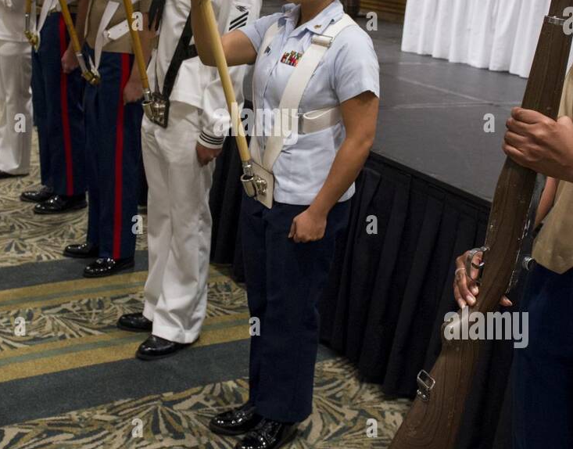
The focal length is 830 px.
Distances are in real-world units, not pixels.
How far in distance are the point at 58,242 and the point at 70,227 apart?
8.3 inches

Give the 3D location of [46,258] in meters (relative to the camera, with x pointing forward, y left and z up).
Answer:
(3.46, 1.01, -0.14)

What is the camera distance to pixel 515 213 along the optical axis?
47.8 inches

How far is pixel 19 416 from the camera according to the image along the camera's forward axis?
2.31 m

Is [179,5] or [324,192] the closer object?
[324,192]

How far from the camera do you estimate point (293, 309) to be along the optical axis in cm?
207

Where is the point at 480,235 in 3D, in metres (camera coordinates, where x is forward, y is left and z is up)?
(2.31, -0.53, -0.03)

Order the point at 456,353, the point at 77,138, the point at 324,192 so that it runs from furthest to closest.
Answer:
the point at 77,138, the point at 324,192, the point at 456,353

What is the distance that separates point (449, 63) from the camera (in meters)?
5.42

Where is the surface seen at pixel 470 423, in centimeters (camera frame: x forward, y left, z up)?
(232, -50, -54)

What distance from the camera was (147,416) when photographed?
2.37 meters

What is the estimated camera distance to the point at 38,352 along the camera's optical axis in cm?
268

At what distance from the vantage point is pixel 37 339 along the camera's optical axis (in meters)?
2.77

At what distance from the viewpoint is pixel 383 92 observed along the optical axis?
4072 mm

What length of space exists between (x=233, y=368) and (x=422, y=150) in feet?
3.17

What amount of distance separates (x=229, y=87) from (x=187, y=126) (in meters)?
0.64

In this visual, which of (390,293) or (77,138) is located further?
(77,138)

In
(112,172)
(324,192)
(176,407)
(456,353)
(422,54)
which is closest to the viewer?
(456,353)

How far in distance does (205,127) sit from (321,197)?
687 millimetres

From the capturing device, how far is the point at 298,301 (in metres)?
2.06

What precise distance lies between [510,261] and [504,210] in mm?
78

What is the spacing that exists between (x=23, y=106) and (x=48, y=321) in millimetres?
1815

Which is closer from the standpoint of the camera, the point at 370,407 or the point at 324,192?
the point at 324,192
